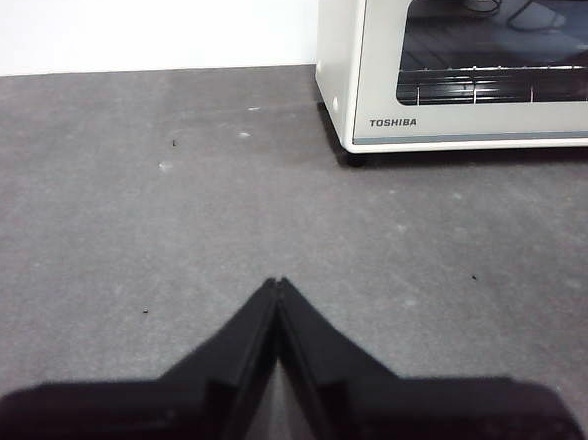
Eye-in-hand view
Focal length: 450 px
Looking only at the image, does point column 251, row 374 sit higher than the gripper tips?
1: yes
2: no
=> 2
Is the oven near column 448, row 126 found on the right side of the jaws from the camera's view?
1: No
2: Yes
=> 2
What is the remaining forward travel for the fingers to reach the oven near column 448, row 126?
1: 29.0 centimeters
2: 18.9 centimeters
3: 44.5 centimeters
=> 1
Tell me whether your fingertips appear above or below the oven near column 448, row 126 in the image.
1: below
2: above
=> 1
